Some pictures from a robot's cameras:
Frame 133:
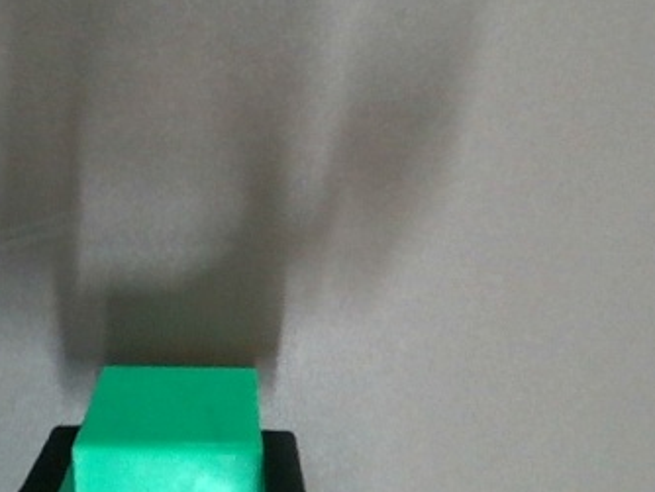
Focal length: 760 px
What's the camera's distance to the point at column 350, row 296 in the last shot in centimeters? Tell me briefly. Estimated at 17.5 cm.
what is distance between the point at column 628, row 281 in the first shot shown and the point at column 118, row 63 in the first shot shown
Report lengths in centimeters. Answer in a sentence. That's roughly 12.4 cm.
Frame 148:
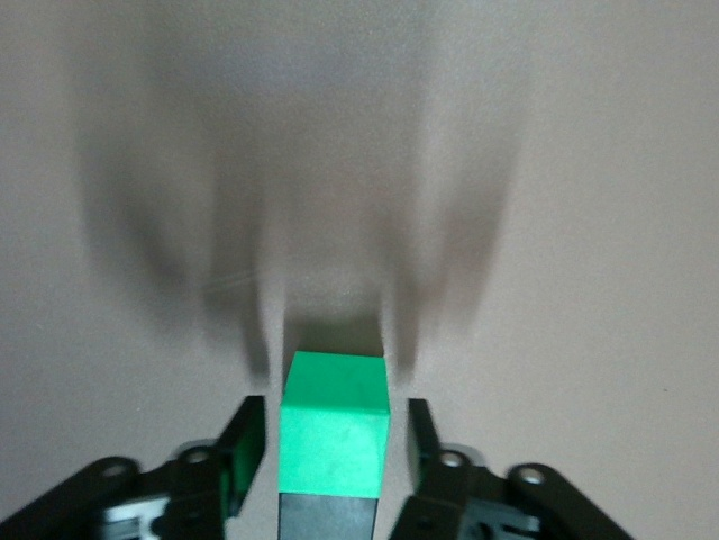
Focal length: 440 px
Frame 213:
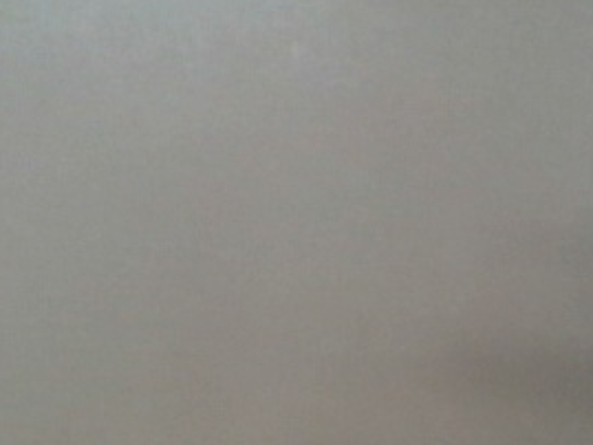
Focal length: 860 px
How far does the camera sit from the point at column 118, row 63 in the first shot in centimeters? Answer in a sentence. That's 14.9 cm.
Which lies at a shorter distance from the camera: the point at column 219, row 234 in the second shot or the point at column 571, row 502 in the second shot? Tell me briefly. The point at column 571, row 502 in the second shot.
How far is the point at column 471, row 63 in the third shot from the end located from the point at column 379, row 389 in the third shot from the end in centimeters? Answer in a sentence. It's about 7.8 cm.
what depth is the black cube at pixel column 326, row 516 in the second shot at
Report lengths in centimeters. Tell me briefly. 14.4 cm or so.
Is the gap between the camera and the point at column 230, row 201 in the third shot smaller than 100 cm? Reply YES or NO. YES
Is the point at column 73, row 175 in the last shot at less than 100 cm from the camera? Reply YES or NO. YES
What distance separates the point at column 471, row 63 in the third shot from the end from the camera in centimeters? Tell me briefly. Estimated at 16.0 cm.
